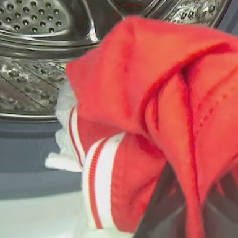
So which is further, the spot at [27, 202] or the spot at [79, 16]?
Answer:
The spot at [79, 16] is the more distant one.
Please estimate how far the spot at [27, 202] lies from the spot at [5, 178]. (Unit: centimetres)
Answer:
roughly 3.7 centimetres
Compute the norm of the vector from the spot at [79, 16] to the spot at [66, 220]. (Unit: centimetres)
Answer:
Best guess: 39.6 centimetres.
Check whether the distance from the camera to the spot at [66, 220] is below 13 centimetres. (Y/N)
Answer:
N
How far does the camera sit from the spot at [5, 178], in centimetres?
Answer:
26.4 centimetres, roughly.
